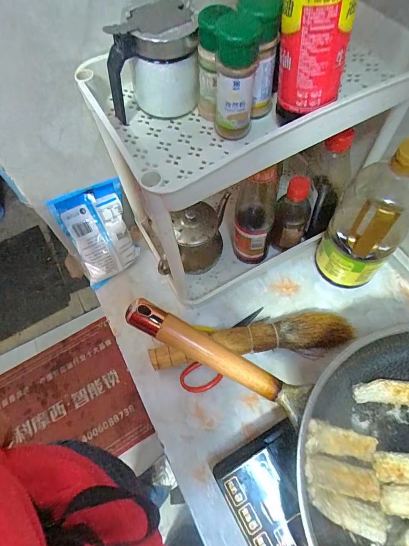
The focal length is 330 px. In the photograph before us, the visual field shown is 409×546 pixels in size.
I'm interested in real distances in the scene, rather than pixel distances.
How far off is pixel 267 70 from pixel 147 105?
0.470 feet

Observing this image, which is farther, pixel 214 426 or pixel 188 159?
pixel 214 426

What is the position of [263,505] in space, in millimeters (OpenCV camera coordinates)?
(69, 274, 383)

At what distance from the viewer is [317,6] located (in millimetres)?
253

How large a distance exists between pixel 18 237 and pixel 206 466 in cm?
152.9

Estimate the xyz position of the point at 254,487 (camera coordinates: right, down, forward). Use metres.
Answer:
(0.060, 0.259, 0.392)

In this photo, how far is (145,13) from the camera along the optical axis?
33.4 cm

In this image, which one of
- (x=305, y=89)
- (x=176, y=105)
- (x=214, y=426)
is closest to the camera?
(x=305, y=89)

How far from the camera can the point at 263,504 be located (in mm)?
384

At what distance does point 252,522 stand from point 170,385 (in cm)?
20.2

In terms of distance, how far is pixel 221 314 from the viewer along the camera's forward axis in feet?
1.812

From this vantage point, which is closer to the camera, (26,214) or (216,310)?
(216,310)

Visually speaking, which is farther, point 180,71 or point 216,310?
point 216,310

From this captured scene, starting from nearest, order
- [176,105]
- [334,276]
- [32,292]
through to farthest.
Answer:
[176,105], [334,276], [32,292]

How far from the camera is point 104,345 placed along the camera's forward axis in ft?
4.253

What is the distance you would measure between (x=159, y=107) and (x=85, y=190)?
8.09 inches

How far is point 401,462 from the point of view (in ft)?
1.227

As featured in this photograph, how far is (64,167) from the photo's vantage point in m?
0.477

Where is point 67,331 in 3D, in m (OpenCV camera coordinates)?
(-0.561, 0.241, 1.341)

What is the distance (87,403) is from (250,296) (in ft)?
2.984

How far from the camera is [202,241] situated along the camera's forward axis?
50.1 cm

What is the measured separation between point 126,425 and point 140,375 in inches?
29.67

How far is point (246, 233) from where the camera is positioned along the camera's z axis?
50.9 cm
